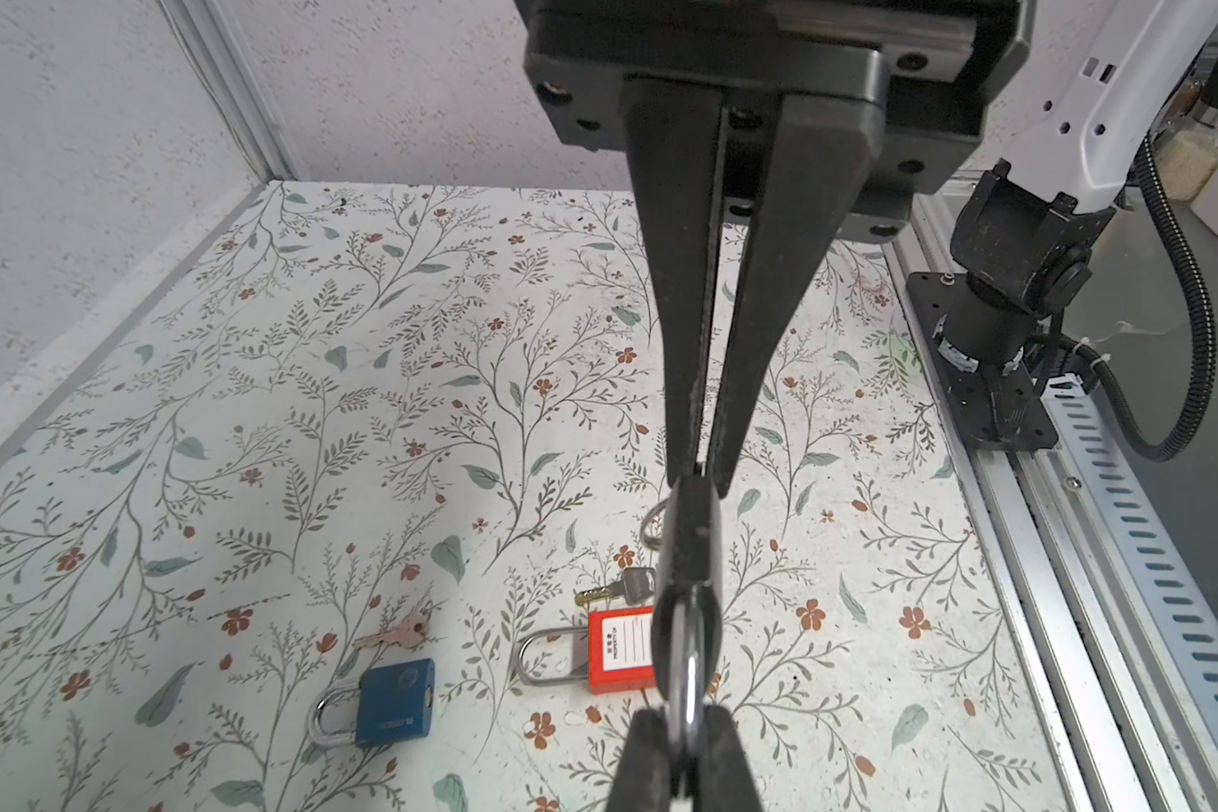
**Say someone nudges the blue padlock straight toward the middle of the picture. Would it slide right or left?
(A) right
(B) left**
A

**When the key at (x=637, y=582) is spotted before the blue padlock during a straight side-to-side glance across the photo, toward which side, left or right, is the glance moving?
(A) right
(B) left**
B

